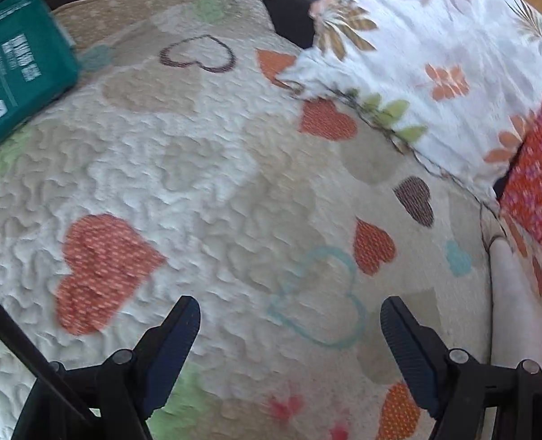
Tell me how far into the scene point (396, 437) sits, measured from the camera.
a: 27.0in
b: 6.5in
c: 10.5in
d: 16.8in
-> b
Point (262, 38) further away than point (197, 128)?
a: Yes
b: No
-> a
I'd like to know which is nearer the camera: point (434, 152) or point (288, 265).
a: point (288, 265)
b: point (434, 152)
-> a
